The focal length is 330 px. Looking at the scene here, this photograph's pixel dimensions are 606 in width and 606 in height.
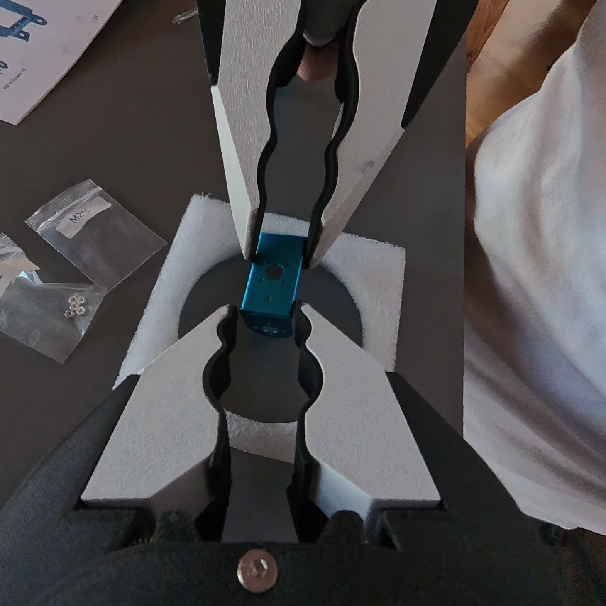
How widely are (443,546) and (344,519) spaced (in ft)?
0.054

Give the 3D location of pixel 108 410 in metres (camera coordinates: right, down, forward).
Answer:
(-0.049, 0.027, 0.076)

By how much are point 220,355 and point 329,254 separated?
4.04 inches

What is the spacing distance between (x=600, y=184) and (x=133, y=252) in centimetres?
22.7

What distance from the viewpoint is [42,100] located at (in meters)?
0.208

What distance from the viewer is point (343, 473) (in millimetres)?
65

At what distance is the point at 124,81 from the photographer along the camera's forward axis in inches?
9.01

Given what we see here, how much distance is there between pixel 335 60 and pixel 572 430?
0.235 metres

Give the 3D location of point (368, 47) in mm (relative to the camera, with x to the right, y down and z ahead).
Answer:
(21, -86, 128)

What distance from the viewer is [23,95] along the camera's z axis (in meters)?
0.206

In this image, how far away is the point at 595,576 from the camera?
1028 millimetres

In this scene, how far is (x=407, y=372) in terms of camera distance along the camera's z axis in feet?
0.558

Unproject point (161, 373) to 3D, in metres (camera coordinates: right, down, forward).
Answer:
(-0.041, 0.021, 0.089)

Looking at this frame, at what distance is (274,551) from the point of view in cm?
4.8

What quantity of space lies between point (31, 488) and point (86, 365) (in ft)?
0.314

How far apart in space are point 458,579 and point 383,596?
0.047 ft

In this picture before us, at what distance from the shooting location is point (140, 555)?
45 mm

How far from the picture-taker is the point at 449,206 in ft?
0.755
